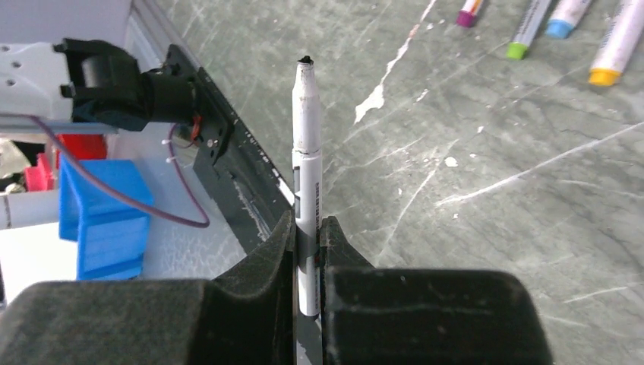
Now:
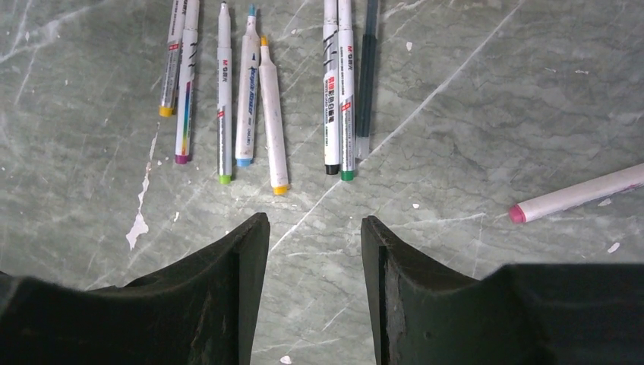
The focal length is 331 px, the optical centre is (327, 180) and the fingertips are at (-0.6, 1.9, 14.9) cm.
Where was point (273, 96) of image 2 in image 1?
out of view
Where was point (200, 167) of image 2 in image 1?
[482, 37]
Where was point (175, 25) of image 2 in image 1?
out of view
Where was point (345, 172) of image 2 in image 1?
out of view
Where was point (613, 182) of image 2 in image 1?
out of view
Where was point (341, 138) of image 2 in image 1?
out of view
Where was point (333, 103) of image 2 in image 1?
out of view
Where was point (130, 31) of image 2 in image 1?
out of view
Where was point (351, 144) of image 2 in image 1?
out of view
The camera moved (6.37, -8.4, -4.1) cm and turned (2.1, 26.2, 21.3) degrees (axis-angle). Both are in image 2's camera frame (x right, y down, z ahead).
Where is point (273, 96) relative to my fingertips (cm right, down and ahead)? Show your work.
Same point in image 1: out of view, so can't triangulate
Depth ≈ 23.2 cm
Right of the camera ≈ -3.9 cm
Down from the camera ≈ -6.0 cm
Offset = (right, down, depth) - fingertips = (-3.9, -6.0, 23.2) - (-0.6, 1.9, 14.9) = (-3.3, -7.9, 8.3) cm
Is that point where the fingertips would close? no
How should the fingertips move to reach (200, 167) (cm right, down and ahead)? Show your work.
Same point in image 1: (482, 37)
Lens distortion: small
Without the rotation = (482, 37) rotated by (-2.1, -26.2, -21.3) degrees = (269, 44)
Shift in y = 44 - 167 = -123 px
Pixels from centre = 44 - 180 = -136 px
Depth = (focal length · move down - pixels from centre · move ahead) / shift = (331 · (-8.4) - (-136) · (-4.1)) / (-123) = (-2780.4 - 557.6) / (-123) = -3338 / (-123) = 27.1 cm
Right of the camera = (x - centre x) · depth / focal length = (200 - 327) · 27.1 / 331 = -10.4 cm
Down from the camera = (y - centre y) · depth / focal length = (167 - 180) · 27.1 / 331 = -1.1 cm
Offset = (right, down, depth) - fingertips = (-10.4, -1.1, 27.1) - (-0.6, 1.9, 14.9) = (-9.8, -3.0, 12.2) cm
Is that point where the fingertips would close? no
